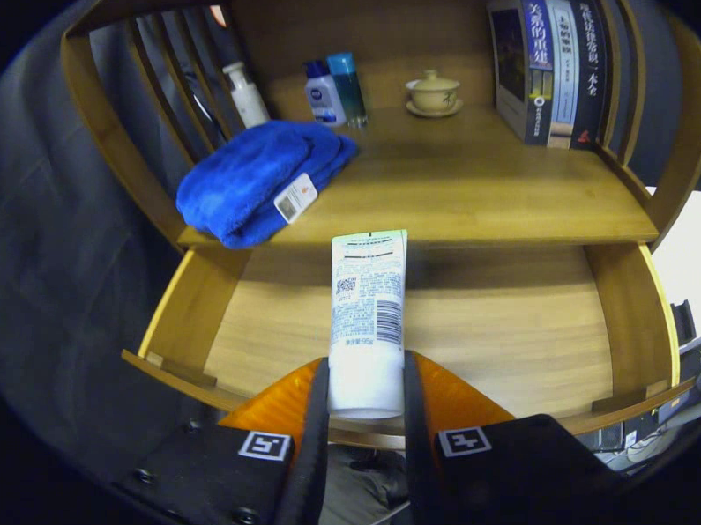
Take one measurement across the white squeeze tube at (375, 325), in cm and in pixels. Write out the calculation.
Real size ≈ 3.7 cm
Edge pixels: (331, 325), (403, 326)
Size in the image = √((403 - 331)² + (326 - 325)²) = 72 px
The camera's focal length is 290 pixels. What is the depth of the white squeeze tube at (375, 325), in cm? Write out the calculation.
Depth = focal length × real size / size in the image = 290 × 3.7 / 72 = 14.9 cm
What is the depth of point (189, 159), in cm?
33.3
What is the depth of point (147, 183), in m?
0.266
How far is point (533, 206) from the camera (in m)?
0.245
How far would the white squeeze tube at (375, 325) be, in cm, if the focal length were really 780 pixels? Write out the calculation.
Depth = focal length × real size / size in the image = 780 × 3.7 / 72 = 40.1 cm
